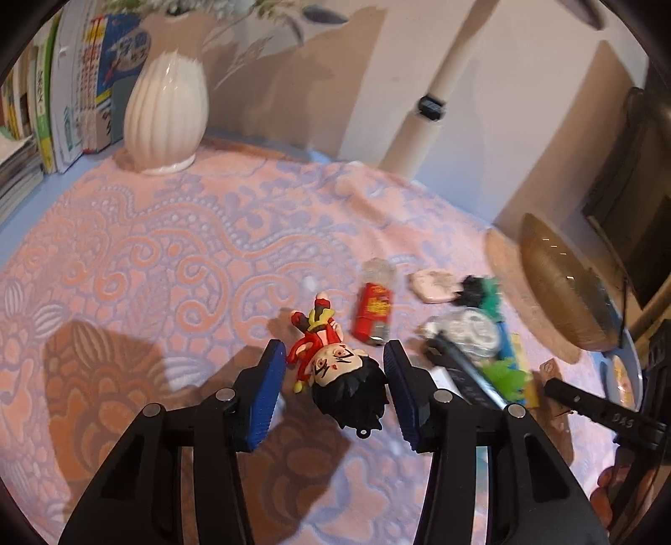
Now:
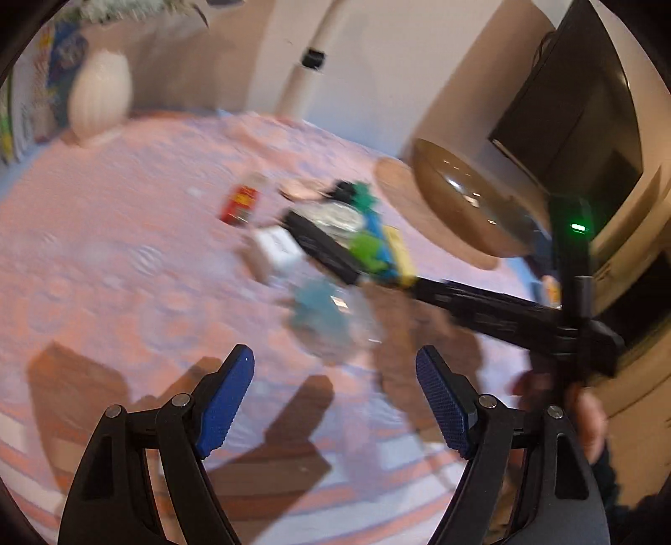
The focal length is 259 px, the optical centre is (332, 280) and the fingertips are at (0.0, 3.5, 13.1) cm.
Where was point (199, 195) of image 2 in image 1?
[314, 288]
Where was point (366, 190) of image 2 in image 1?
[494, 287]
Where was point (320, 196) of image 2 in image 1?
[451, 297]
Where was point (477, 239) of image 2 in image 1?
[571, 330]
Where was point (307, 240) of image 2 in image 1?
[455, 371]
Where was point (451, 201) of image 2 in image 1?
[557, 290]
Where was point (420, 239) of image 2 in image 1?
[530, 339]
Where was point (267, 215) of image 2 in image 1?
[403, 328]
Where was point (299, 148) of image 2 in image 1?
[420, 222]
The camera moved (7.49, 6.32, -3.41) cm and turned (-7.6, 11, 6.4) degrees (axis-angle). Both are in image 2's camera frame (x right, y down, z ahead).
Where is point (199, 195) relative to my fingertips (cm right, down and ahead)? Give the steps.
Same point in image 1: (314, 288)
Lens distortion: too large to triangulate
Estimated depth: about 20.2 cm
Right of the camera: about -12.0 cm
Down from the camera: about -7.7 cm
From the fingertips = (right, down, depth) - fingertips = (-12.0, -7.7, 20.2) - (0.0, 3.5, 13.1) = (-12.0, -11.2, 7.1) cm
Would closing now pinch that exact spot? no
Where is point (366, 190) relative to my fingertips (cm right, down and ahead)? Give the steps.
Same point in image 1: (494, 287)
Lens distortion: too large to triangulate
Estimated depth: about 27.6 cm
Right of the camera: about 3.8 cm
Down from the camera: about -10.1 cm
From the fingertips = (right, down, depth) - fingertips = (3.8, -10.1, 27.6) - (0.0, 3.5, 13.1) = (3.8, -13.6, 14.5) cm
Would closing now pinch that exact spot? no
